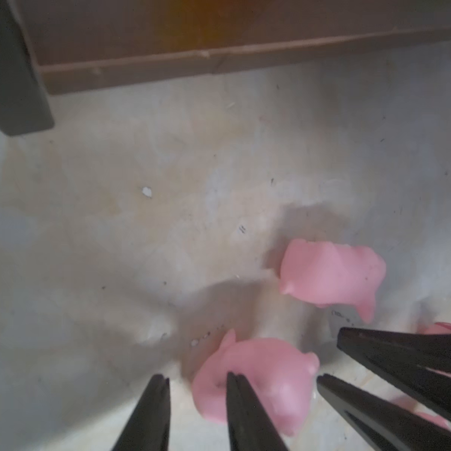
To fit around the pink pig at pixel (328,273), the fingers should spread 0.026 meters.
